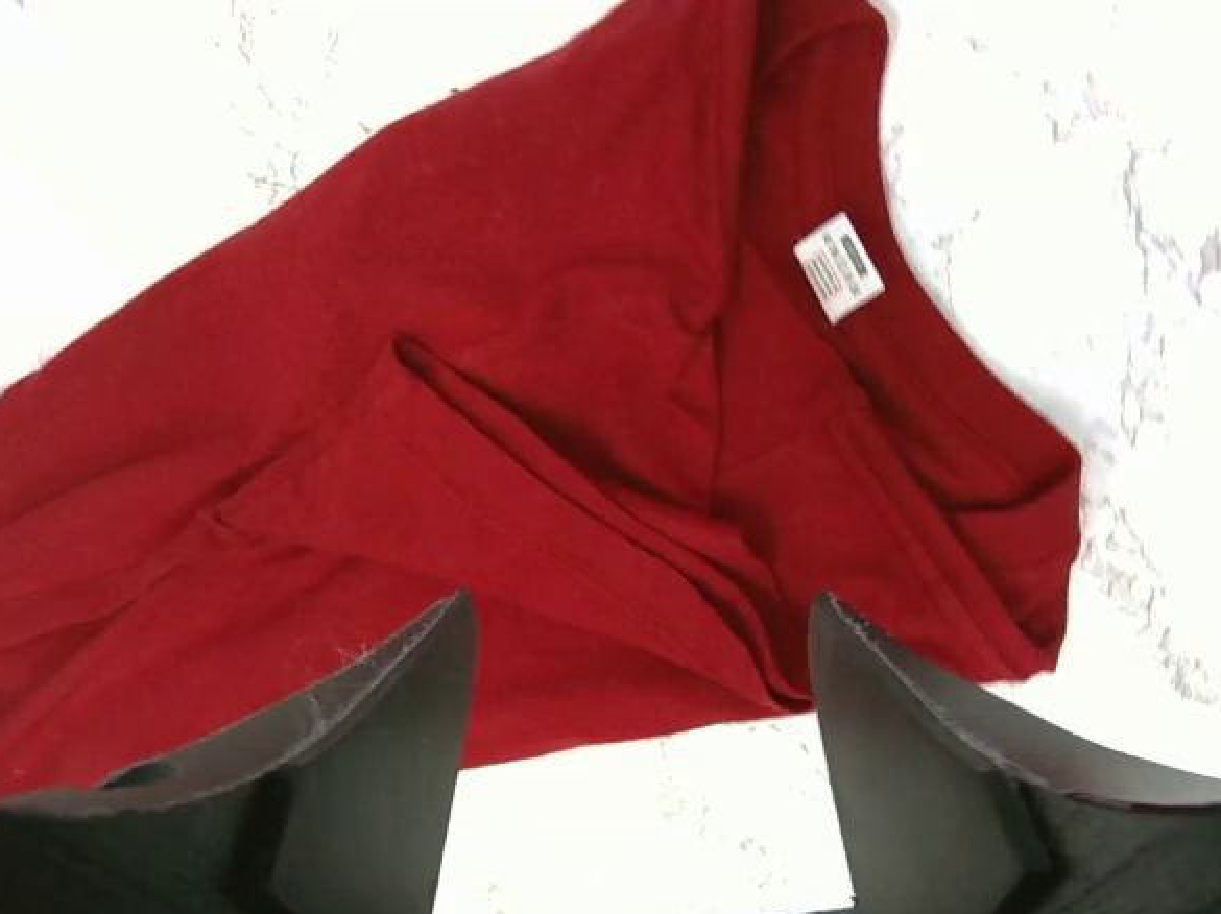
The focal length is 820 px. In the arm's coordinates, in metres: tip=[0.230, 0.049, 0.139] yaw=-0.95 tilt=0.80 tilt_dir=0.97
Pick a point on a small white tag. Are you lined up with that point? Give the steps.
Small white tag: at (840, 266)
Going straight down, the gripper lands at: (769, 522)
Error right in the image ≈ 0.021 m
Error up in the image ≈ 0.079 m
Image right, in the arm's axes = (cos(yaw), sin(yaw)) = (cos(-0.95), sin(-0.95)) = (0.582, -0.813)
Image up, in the arm's axes = (-sin(yaw), cos(yaw)) = (0.813, 0.582)
Move = error right × image right + error up × image up = 0.021 × (0.582, -0.813) + 0.079 × (0.813, 0.582) = (0.076, 0.029) m
New position = tip + move = (0.230, 0.049) + (0.076, 0.029) = (0.306, 0.078) m
Length of the move = √(0.076² + 0.029²) = 0.081 m
Lined up (within 0.02 m)? 0.081 ≥ 0.02, so no
